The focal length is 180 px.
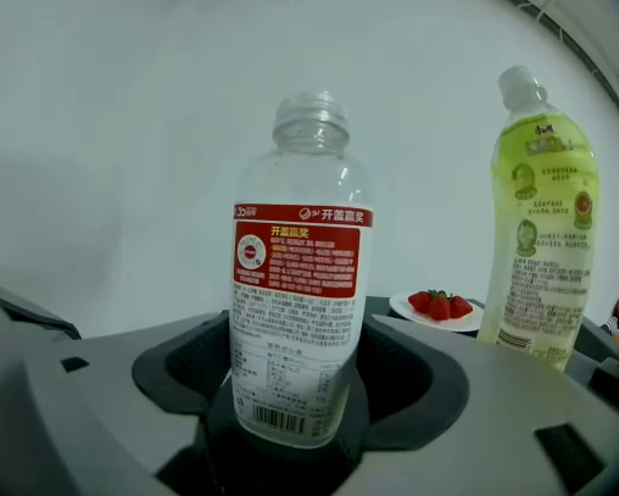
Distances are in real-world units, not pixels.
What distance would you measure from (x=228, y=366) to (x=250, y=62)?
638 mm

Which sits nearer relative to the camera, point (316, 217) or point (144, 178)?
point (316, 217)

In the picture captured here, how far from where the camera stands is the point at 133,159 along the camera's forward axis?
0.37 meters

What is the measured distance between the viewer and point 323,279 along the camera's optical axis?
0.248 feet

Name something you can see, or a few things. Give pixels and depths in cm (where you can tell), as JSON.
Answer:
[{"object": "yellow-green drink bottle", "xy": [536, 241]}, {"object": "red label", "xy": [312, 261], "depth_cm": 7.5}]

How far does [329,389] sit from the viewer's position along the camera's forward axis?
8.3 cm

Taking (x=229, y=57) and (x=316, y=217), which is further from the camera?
(x=229, y=57)

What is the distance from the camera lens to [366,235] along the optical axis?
0.265ft

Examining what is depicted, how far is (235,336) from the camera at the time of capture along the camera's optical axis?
88mm

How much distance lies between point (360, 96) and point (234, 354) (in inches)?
20.25

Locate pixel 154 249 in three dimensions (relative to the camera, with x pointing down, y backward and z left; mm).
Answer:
(15, -402, 417)

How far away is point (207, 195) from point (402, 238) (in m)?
0.46

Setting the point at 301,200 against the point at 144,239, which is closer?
the point at 301,200

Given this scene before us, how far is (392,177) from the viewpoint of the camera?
1.199 feet

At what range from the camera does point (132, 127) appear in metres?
0.35

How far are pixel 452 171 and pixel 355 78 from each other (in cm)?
32.7

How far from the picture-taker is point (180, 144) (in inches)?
14.60

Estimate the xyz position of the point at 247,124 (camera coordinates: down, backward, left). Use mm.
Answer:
(-293, -366, 145)
